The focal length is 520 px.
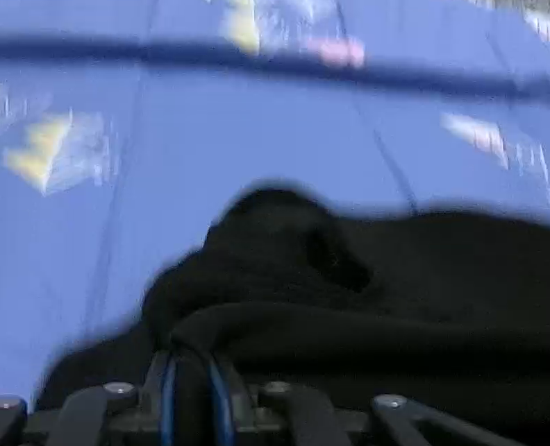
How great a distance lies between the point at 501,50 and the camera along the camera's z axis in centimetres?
69.9

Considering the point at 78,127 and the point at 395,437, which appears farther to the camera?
the point at 78,127

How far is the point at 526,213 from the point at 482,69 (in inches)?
11.49

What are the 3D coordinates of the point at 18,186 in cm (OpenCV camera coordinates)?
(-19.7, -2.9, 36.6)

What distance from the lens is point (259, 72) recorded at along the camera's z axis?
619mm

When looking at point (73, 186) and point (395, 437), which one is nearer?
point (395, 437)

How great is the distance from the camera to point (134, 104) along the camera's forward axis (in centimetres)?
51.4

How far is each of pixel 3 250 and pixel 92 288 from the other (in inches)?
2.87

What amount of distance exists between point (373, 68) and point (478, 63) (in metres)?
0.172

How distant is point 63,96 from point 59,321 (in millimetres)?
318

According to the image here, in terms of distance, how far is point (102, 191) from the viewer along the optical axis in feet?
1.249

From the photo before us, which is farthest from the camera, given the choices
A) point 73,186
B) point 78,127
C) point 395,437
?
point 78,127

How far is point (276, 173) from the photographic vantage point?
0.452 meters

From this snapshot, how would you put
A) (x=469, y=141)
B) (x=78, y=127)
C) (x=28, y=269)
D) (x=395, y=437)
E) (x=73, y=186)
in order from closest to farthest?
(x=395, y=437), (x=28, y=269), (x=73, y=186), (x=78, y=127), (x=469, y=141)

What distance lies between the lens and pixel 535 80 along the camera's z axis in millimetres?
687

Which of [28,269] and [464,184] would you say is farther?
[464,184]

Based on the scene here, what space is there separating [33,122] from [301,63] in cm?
32.8

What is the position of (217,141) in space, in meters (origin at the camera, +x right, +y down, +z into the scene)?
(-0.053, -0.076, 0.479)

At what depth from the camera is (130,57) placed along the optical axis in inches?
23.28

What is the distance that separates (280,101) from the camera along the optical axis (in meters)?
0.578

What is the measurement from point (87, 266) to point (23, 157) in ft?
0.491

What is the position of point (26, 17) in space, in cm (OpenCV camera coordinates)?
(-31.9, -27.7, 58.8)

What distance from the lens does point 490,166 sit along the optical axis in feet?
1.750
